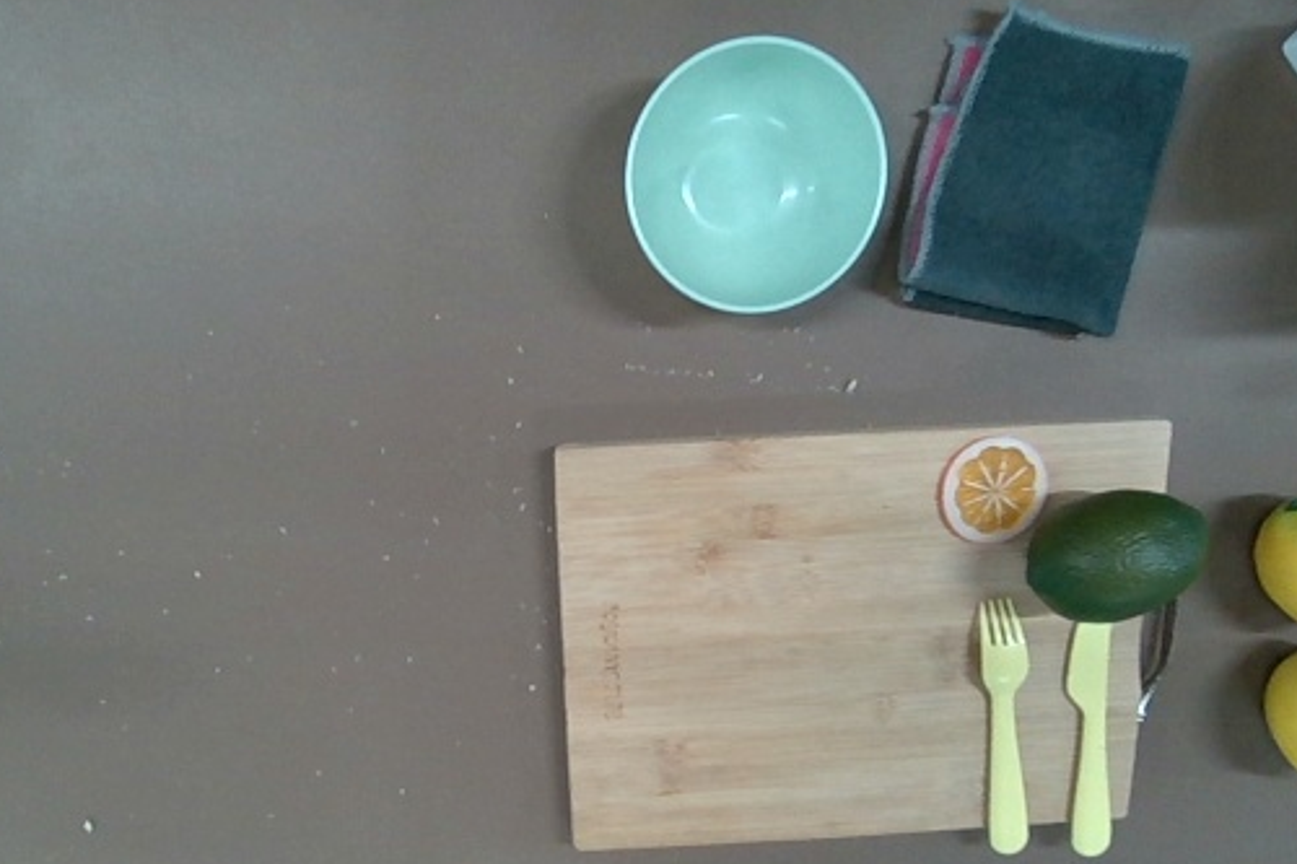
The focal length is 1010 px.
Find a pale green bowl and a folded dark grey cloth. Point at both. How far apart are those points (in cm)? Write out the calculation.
Pale green bowl: at (753, 172), depth ≈ 49.6 cm
Folded dark grey cloth: at (1044, 172), depth ≈ 49.3 cm
Gap in the image plane ≈ 14.4 cm
Depth gap = 49.6 - 49.3 = 0.3 cm
Total distance = √(gap in the image plane² + depth gap²) = √(14.4² + 0.3²) = 14.4 cm
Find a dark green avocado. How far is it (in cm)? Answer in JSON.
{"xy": [1114, 553], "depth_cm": 48.6}
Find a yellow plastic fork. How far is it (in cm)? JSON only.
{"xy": [1007, 725], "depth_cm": 56.6}
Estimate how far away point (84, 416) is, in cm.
53.2
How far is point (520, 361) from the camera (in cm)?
52.9
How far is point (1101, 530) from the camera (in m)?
0.490
